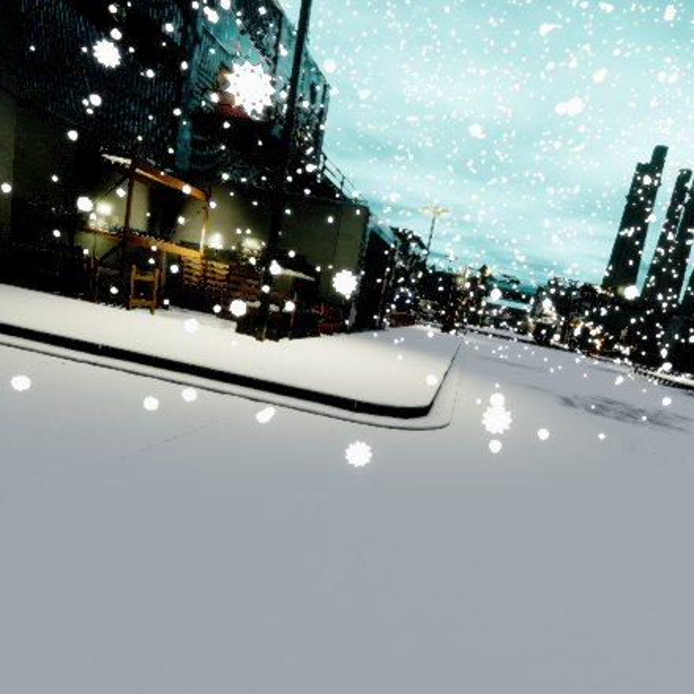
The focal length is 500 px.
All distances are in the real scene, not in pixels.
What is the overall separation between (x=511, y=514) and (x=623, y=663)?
2045mm

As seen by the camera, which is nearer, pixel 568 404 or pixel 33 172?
pixel 568 404

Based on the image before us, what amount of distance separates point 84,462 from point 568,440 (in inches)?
294

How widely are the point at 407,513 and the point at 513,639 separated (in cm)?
168

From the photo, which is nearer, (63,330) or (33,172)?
(63,330)

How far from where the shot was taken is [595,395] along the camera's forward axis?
678 inches

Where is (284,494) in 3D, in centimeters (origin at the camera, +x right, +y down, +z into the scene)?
(-52, 129, 432)

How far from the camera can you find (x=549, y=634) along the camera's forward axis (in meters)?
2.80

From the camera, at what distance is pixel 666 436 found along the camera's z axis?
11.0 m

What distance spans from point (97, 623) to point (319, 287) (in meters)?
18.8

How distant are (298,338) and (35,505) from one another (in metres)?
11.6

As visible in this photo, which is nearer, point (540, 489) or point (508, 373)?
point (540, 489)

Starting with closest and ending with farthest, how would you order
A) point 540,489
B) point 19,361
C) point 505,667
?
point 505,667, point 540,489, point 19,361

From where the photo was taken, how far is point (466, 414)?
31.0 feet

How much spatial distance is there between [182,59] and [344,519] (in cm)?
2223

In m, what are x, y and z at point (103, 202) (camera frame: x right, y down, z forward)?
(-8.11, -4.72, 18.86)

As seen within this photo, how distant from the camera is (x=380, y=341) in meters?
19.9

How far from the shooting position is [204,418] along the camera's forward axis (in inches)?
247

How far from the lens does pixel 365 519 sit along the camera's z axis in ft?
13.3

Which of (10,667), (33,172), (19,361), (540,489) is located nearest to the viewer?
(10,667)

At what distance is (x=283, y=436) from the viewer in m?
6.07

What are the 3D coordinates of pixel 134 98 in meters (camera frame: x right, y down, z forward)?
(-7.18, -8.42, 19.59)

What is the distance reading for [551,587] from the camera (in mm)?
3358
